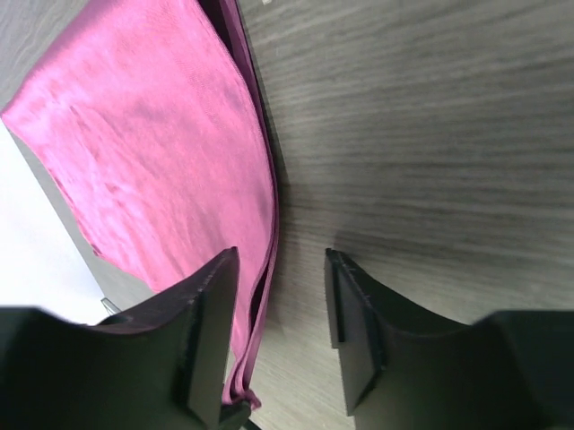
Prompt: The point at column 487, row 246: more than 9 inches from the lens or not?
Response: no

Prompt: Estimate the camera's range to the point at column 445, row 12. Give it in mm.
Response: Its depth is about 83 millimetres.

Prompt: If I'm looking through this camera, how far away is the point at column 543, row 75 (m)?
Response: Roughly 0.076 metres.

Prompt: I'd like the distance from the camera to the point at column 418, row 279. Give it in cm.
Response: The camera is 12.8 centimetres from the point at column 418, row 279.

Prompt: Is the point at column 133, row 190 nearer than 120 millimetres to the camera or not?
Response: no

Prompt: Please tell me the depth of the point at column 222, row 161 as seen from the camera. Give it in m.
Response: The point at column 222, row 161 sits about 0.168 metres away.

